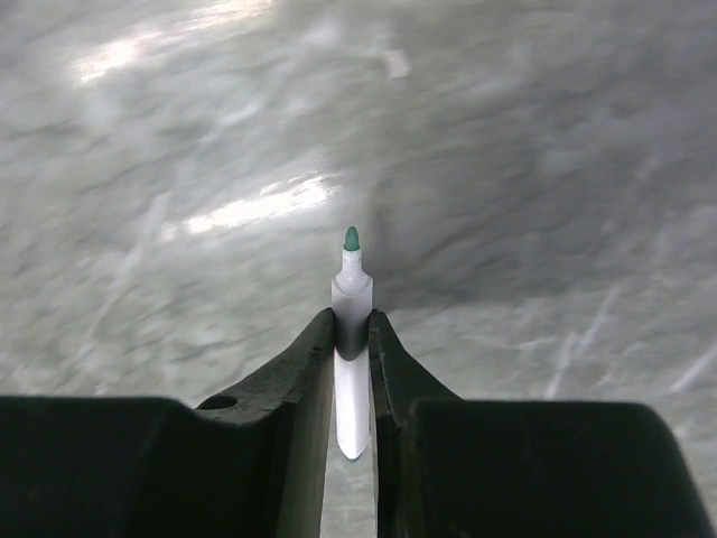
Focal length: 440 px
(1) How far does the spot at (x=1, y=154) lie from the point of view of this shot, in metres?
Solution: 0.141m.
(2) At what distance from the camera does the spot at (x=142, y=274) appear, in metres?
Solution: 0.161m.
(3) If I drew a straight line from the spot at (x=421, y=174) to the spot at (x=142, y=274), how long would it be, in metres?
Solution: 0.107m.
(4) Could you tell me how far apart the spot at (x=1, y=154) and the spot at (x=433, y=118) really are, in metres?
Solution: 0.138m.
